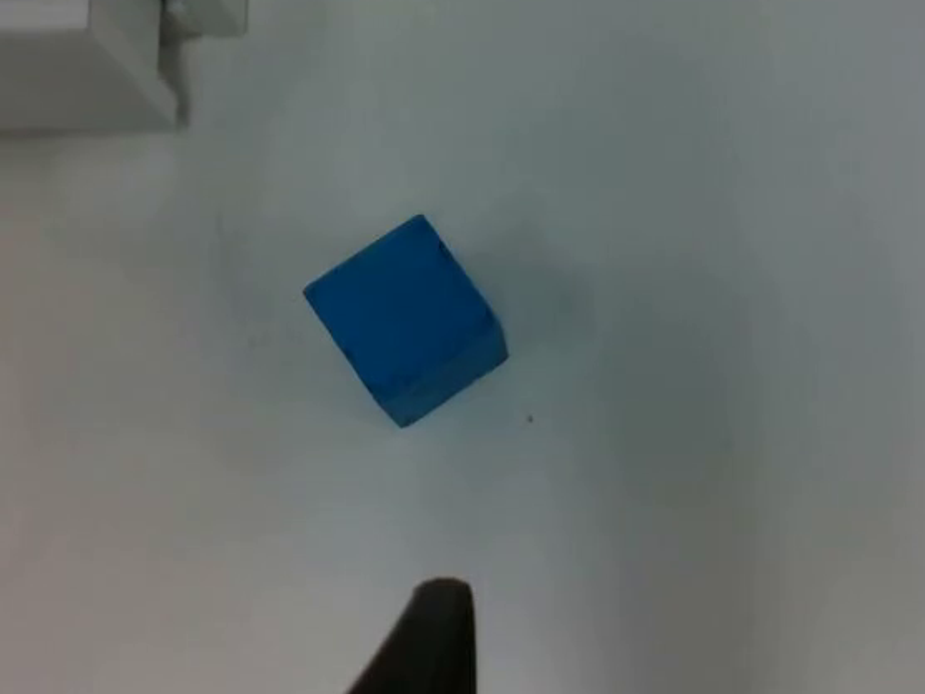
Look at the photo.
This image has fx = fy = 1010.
| the blue block aperture needed | 4.9 cm |
| depth of the blue block | 33.8 cm |
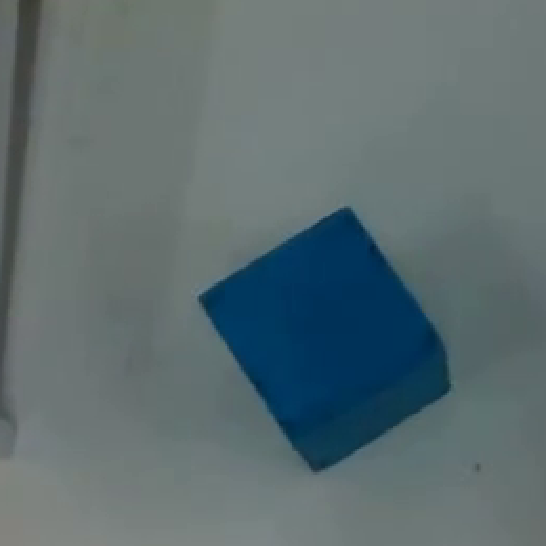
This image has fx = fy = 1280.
| depth of the blue block | 33.9 cm |
